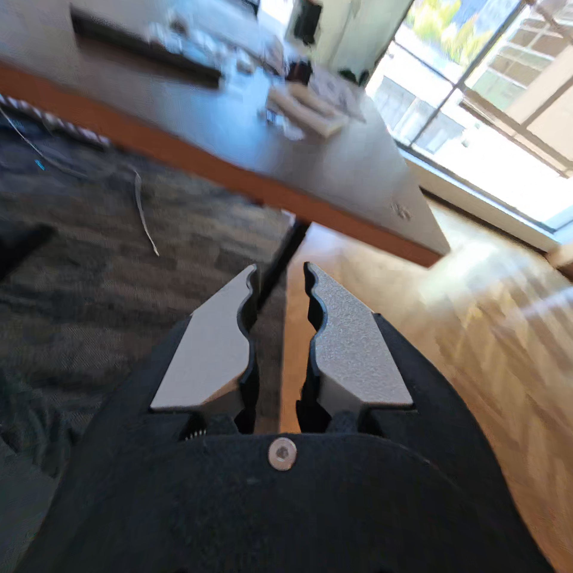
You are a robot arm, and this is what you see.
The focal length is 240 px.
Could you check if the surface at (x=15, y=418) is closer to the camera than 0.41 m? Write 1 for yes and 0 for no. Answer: 0
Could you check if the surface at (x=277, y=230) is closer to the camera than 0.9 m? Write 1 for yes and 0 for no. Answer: 0
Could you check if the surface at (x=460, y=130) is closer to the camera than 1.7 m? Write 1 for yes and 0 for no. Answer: 0
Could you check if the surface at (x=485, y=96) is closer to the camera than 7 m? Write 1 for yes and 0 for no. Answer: 1
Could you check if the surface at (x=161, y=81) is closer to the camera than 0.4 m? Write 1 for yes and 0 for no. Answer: 1
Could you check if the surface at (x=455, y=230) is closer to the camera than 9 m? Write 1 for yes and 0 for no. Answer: 1
